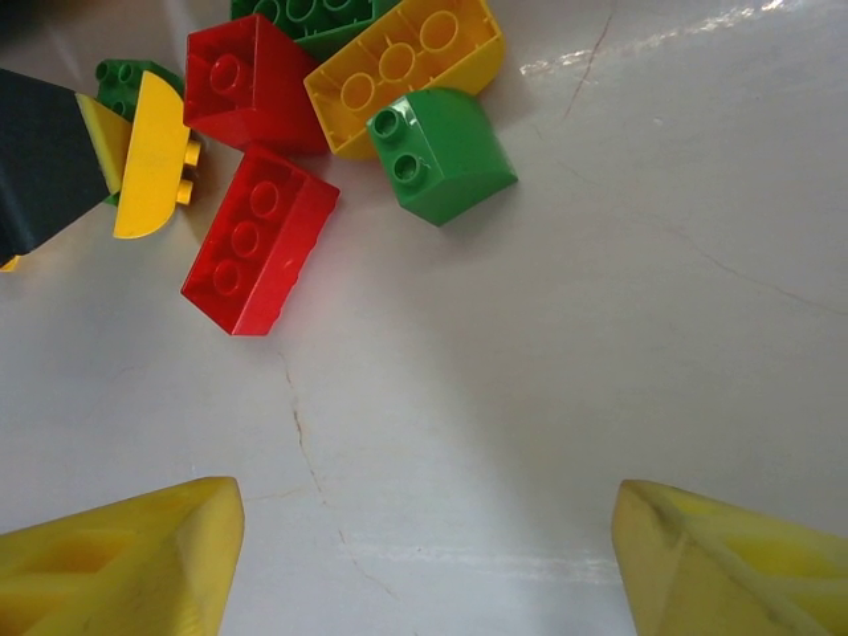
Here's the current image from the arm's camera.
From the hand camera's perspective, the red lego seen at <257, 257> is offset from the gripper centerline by 0.8 cm up.
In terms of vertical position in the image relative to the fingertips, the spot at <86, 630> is further down.
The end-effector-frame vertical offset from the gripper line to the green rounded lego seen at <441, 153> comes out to 4.7 cm up.
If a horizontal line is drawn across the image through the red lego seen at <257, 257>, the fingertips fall below it.
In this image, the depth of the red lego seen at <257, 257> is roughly 18.6 cm.
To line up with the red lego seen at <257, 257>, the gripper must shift left.
